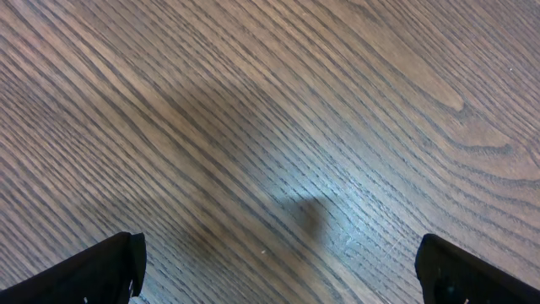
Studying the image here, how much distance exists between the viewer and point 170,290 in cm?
13.8

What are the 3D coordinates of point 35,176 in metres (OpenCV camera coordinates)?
(-0.119, 0.012, 0.137)

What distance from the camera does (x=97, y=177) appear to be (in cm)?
14.0

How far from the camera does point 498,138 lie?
169mm

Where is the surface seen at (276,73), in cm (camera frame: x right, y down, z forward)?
(0.3, -4.6, 15.7)

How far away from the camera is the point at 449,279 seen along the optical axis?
0.254 feet

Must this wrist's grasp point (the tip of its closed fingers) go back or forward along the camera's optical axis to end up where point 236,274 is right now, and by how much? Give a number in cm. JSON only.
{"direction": "forward", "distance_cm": 4.8}

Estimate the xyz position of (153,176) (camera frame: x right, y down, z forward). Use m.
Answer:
(-0.062, 0.012, 0.143)

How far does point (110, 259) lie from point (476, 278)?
0.322ft

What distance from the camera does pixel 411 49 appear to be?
169mm

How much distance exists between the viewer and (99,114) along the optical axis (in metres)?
0.144

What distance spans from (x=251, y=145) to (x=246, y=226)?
44 mm

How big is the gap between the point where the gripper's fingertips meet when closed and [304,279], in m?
0.064

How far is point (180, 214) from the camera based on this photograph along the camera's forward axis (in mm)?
143

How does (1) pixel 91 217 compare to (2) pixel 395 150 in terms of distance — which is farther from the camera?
(2) pixel 395 150

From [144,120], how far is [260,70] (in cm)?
6.9

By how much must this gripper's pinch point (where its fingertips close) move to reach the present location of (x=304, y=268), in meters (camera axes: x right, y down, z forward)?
(0.018, 0.028, 0.052)

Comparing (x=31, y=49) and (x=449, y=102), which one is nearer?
(x=31, y=49)

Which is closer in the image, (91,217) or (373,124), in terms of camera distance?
(91,217)

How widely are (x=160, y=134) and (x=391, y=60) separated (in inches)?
5.60

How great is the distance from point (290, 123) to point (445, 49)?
112 millimetres

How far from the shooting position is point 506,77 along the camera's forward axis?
17.5cm

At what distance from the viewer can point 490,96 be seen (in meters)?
0.172

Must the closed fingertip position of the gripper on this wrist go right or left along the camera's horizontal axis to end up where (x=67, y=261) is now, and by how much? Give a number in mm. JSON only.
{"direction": "left", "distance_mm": 52}

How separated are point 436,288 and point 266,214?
0.084m
